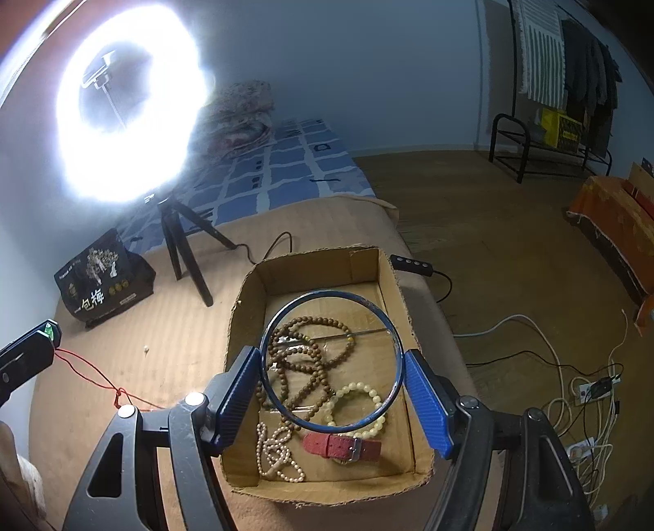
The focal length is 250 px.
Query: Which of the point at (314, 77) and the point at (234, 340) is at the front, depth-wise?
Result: point at (234, 340)
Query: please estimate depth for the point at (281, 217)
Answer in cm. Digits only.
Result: 49.2
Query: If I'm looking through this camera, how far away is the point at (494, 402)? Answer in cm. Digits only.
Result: 46.3
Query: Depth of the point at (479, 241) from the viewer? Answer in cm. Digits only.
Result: 83.8
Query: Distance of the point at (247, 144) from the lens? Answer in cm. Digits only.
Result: 91.0
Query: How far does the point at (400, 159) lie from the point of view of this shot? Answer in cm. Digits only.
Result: 141.4
